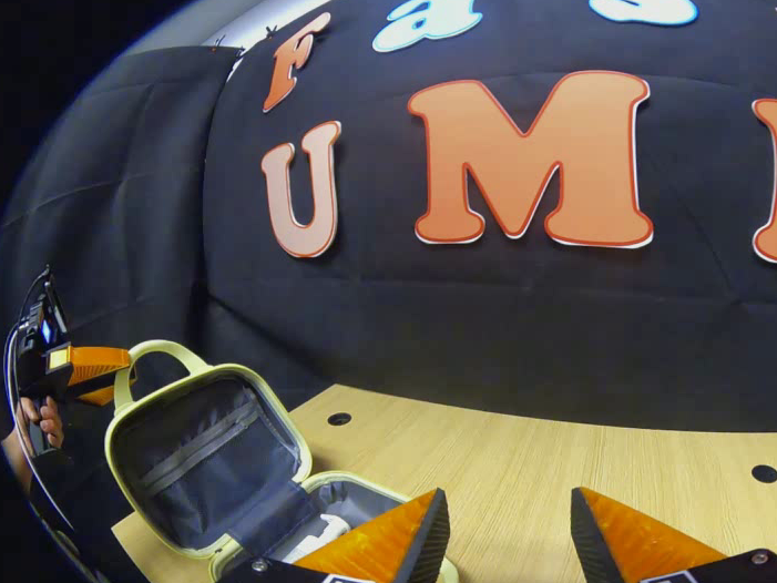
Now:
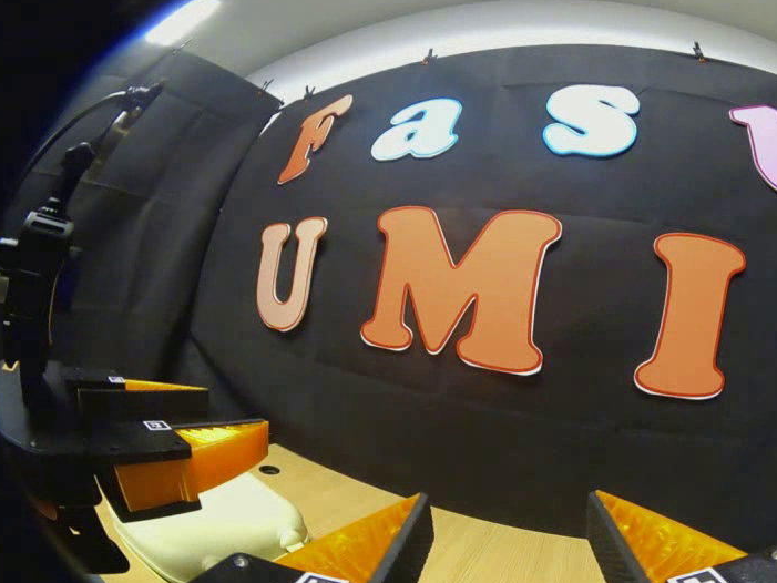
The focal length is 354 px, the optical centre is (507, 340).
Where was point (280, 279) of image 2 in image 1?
[297, 202]
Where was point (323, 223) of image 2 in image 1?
[335, 126]
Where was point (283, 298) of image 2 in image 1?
[305, 220]
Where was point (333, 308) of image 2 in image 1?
[372, 214]
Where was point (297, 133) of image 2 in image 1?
[271, 63]
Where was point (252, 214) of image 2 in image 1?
[242, 151]
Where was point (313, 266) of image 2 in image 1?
[334, 175]
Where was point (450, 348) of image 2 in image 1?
[536, 228]
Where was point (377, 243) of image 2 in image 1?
[413, 129]
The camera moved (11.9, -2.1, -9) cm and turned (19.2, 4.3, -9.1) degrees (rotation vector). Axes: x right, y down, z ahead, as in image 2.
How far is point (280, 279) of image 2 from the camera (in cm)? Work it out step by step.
Match in image 1: (297, 202)
Lens distortion: too large to triangulate
Depth: about 74.9 cm
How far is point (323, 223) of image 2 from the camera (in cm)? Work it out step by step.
Match in image 1: (335, 126)
Lens distortion: too large to triangulate
Depth: about 71.0 cm
